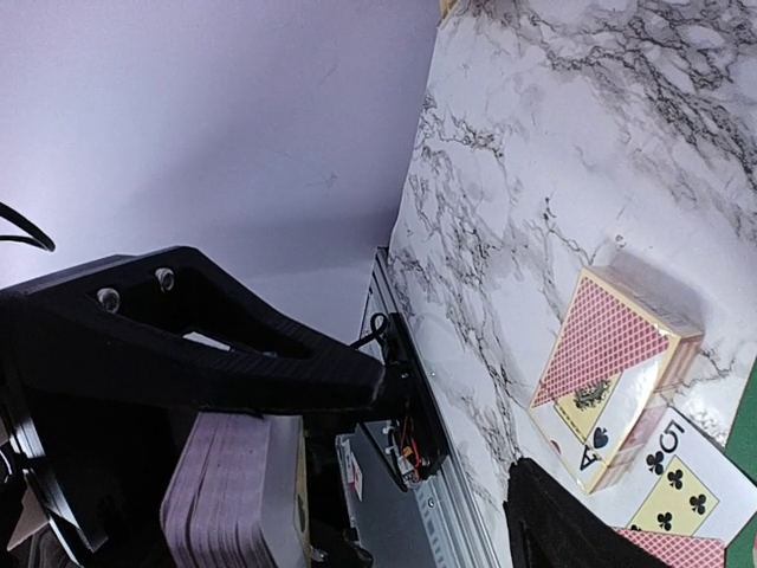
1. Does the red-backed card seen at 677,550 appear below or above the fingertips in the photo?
below
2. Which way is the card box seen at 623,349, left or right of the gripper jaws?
right
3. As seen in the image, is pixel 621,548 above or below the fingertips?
below
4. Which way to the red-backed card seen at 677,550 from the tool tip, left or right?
right
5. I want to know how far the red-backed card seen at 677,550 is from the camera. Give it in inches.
4.5 inches
